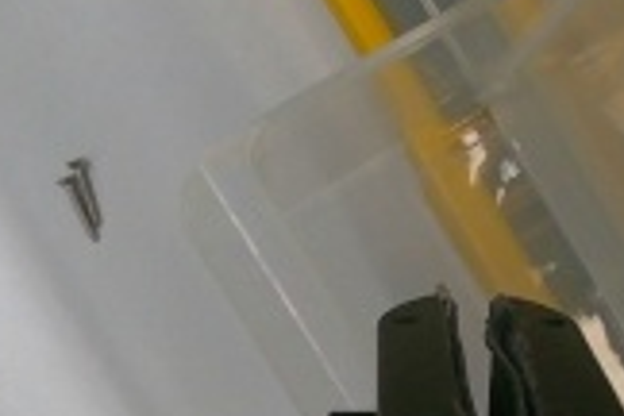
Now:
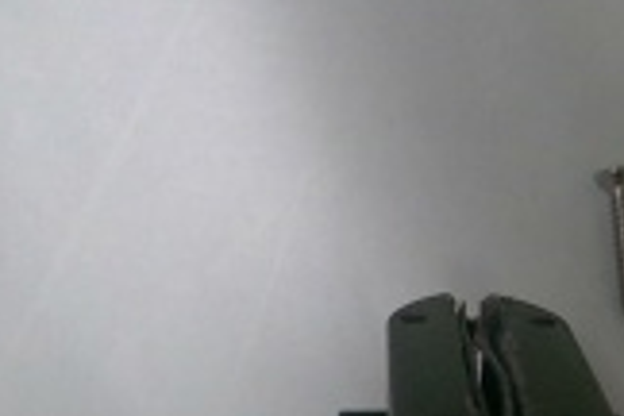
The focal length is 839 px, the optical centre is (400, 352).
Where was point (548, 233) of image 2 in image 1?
[54, 185]
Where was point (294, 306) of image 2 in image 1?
out of view
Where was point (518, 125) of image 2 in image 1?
[34, 138]
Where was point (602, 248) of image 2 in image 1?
[80, 190]
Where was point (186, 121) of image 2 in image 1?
out of view
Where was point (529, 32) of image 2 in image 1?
[35, 96]
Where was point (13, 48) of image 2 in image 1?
out of view
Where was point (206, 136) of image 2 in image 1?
out of view
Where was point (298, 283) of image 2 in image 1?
out of view
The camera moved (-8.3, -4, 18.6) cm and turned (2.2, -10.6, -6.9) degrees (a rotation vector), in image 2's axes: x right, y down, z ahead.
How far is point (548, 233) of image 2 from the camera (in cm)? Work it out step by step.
Same point in image 1: (54, 185)
Lens distortion: small
Corrected for the turn = (54, 185) rotated by (-2.2, 10.6, 6.9) degrees = (245, 197)
Shift in x = 245 - 548 = -303 px
Pixels from centre = 245 - 400 = -155 px
Depth = (focal length * move right - pixels from centre * move ahead) / shift = (839 * (-8.3) - (-155) * 18.6) / (-303) = (-6963.7 - (-2883)) / (-303) = -4080.7 / (-303) = 13.5 cm
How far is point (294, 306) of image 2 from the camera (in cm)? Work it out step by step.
Same point in image 1: out of view, so can't triangulate
Depth ~ 13.0 cm
